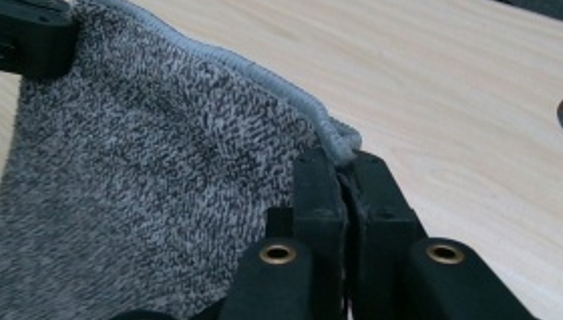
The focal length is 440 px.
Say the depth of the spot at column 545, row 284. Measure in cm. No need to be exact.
Depth: 21 cm.

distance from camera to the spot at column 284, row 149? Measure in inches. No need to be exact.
About 4 in.

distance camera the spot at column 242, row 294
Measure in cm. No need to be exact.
That's 6 cm.

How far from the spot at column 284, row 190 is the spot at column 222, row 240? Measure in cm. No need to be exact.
About 3 cm.

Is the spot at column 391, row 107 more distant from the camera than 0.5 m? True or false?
false

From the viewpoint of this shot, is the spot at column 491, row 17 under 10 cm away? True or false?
false

